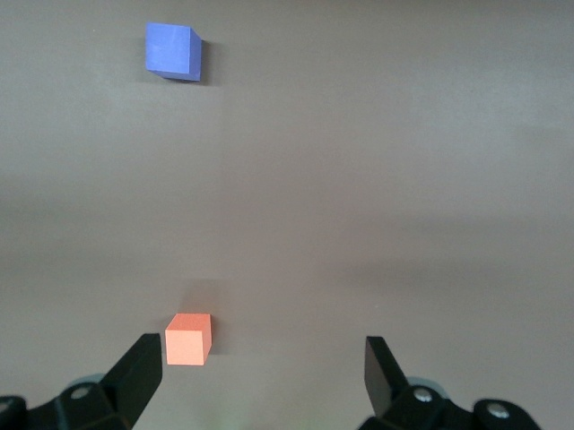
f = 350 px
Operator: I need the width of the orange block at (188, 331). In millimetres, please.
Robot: About 75 mm, judging by the image.
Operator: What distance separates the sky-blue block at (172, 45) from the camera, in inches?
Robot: It's roughly 18.2 in from the lens.
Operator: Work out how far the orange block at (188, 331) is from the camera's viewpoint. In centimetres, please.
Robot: Depth: 56.0 cm.
